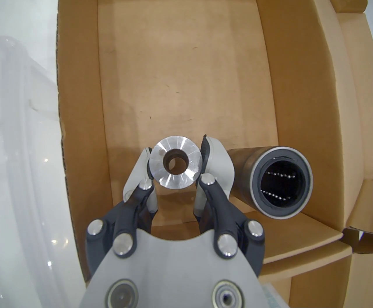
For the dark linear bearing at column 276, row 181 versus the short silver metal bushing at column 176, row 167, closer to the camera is the dark linear bearing.
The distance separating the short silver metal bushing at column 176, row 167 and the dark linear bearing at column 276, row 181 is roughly 0.10 m.
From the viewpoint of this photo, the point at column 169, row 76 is 0.16 m away.
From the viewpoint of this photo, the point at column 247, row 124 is 0.16 m away.
